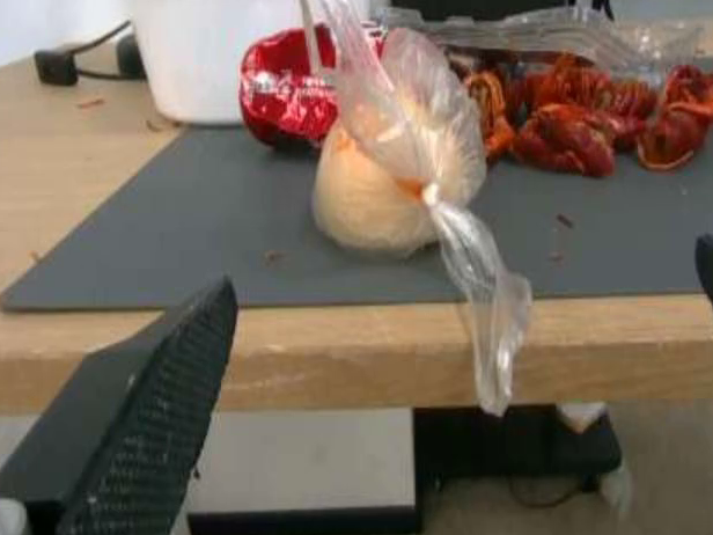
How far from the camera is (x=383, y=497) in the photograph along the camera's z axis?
1.130 metres

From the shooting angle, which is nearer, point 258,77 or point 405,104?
point 405,104

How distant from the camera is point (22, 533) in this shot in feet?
0.227

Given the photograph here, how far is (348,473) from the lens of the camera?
111.8 cm

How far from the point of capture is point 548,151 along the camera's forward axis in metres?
0.334

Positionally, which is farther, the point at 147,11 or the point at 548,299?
the point at 147,11

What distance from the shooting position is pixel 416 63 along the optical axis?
25.7 cm

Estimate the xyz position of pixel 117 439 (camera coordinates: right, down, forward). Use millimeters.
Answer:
(-32, 17, 81)

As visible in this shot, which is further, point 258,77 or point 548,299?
point 258,77

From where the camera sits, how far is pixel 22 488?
74 millimetres

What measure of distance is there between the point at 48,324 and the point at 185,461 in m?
0.182

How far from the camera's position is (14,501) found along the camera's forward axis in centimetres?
7.2

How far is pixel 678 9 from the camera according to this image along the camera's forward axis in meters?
2.505

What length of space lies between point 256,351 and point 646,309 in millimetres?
153

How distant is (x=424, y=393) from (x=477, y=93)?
223mm

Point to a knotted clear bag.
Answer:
(392, 163)

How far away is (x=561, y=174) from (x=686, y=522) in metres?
1.015

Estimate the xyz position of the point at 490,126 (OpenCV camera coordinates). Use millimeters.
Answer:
(92, -72, 380)
